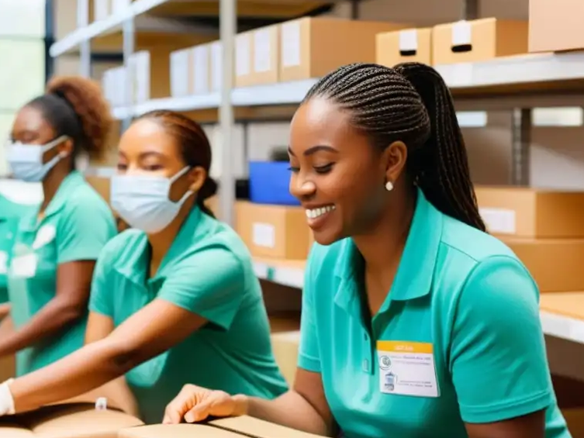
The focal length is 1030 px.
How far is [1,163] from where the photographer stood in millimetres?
6185

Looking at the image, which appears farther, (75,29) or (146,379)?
(75,29)

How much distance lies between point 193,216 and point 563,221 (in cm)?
85

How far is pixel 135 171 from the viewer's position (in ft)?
7.19

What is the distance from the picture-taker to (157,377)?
2036 millimetres

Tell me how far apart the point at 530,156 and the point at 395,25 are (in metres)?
0.71

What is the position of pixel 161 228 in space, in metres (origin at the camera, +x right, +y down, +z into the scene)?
(-0.28, 0.02, 2.16)

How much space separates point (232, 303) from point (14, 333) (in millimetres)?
787

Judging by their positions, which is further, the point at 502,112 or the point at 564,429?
the point at 502,112

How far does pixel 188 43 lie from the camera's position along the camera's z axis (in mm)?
4920

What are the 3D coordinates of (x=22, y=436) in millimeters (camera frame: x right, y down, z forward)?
(-416, 336, 1567)

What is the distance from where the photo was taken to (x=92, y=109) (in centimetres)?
298

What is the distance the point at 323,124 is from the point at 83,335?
4.45ft

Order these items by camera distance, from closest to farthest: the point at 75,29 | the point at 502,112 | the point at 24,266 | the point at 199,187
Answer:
the point at 199,187, the point at 24,266, the point at 502,112, the point at 75,29

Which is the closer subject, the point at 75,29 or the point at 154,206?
the point at 154,206

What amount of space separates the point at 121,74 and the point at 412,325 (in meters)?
3.56

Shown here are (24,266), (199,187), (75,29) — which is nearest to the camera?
(199,187)

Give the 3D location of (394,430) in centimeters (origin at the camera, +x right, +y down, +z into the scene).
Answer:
(14, 30, 144)

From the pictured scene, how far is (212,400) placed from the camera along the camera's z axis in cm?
148

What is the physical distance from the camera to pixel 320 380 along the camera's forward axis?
163 cm

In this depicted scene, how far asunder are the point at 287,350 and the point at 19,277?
0.75 metres

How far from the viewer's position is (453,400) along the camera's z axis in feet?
4.61

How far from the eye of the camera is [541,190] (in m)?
2.40
